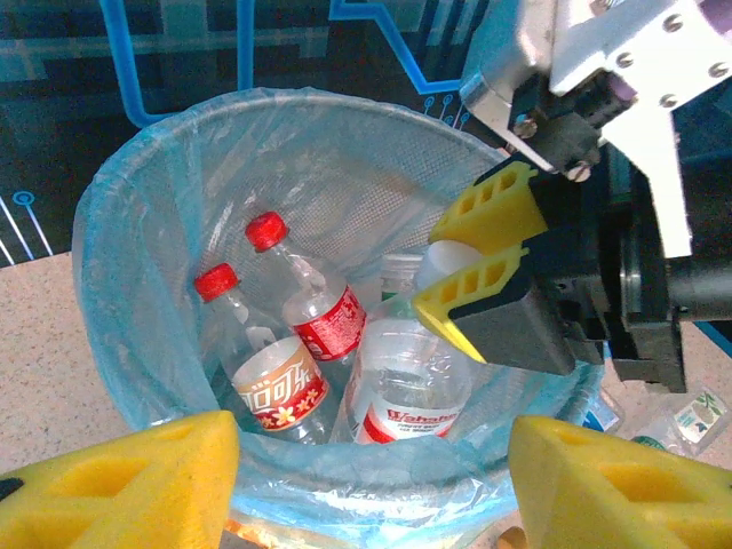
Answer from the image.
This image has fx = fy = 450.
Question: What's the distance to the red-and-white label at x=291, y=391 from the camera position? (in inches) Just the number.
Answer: 12.9

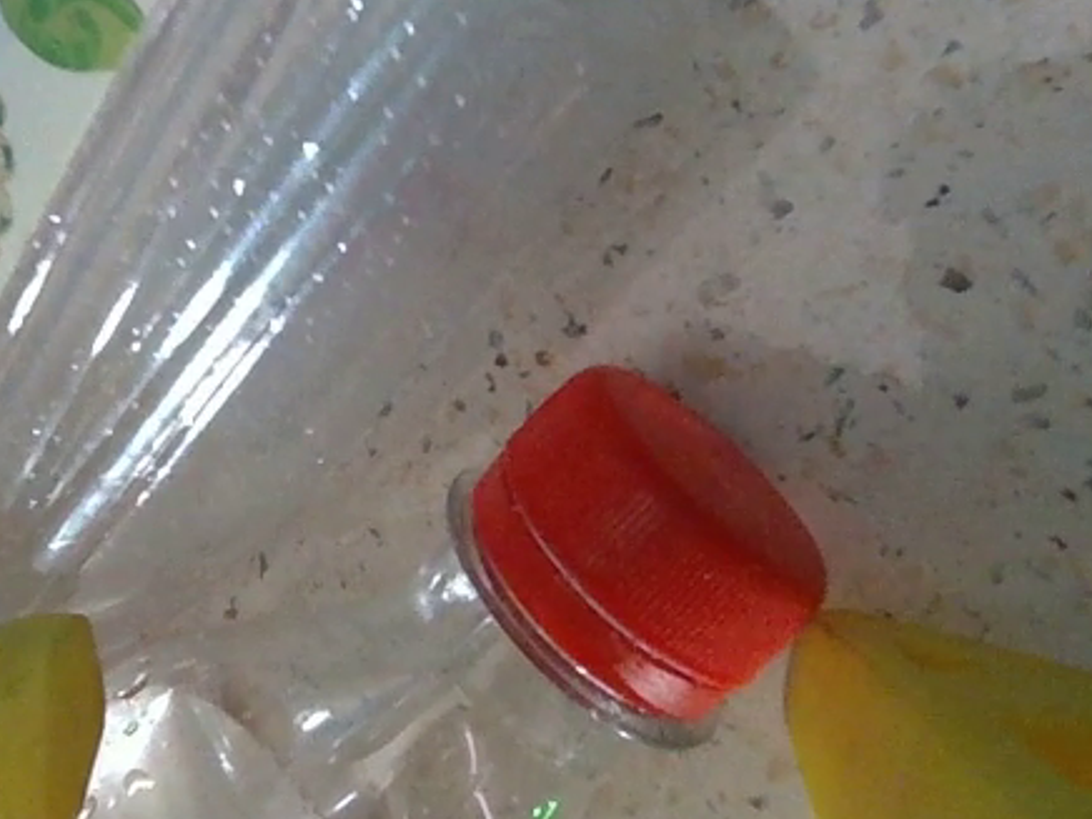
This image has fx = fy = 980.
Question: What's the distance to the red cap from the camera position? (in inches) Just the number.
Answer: 3.3

